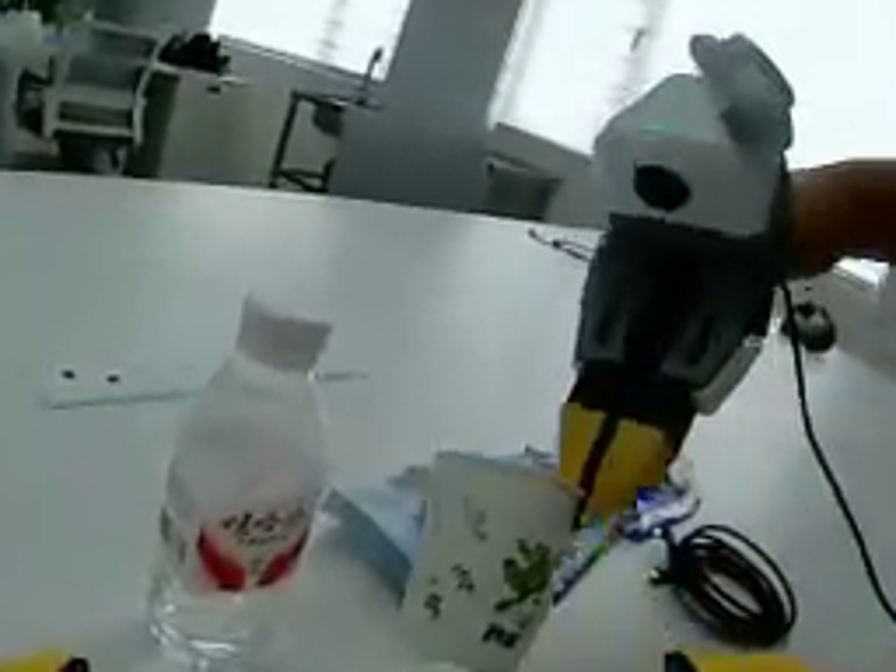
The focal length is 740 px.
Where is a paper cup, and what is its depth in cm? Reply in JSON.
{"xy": [502, 519], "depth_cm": 30.5}
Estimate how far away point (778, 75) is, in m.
0.24
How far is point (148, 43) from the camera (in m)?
3.11
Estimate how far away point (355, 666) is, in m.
0.34
